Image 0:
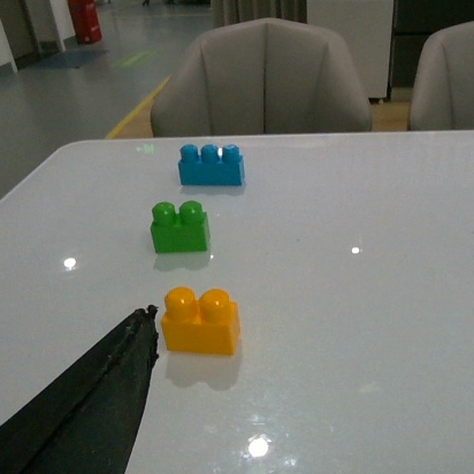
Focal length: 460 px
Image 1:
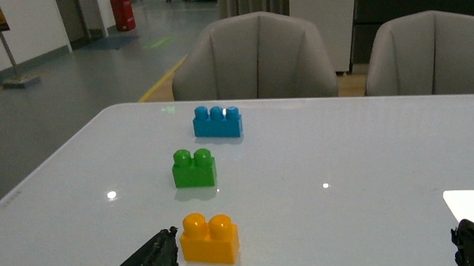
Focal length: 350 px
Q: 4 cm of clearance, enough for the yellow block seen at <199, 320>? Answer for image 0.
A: no
